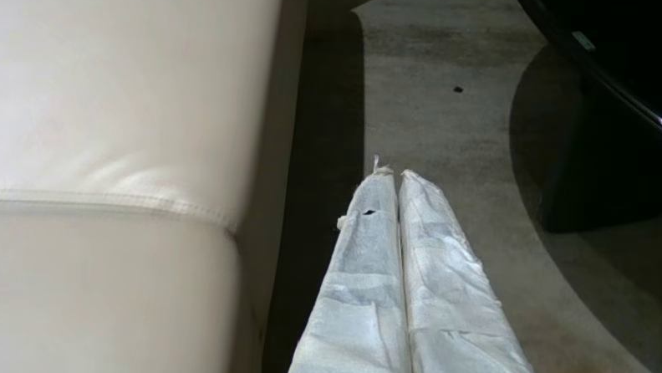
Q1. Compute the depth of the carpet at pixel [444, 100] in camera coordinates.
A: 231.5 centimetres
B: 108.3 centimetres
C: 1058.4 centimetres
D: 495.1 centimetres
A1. B

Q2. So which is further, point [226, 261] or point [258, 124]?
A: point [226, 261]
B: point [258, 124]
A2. B

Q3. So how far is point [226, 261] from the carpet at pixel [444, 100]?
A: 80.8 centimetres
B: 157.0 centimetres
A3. A

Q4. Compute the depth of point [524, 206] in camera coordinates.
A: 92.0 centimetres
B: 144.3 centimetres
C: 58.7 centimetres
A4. A

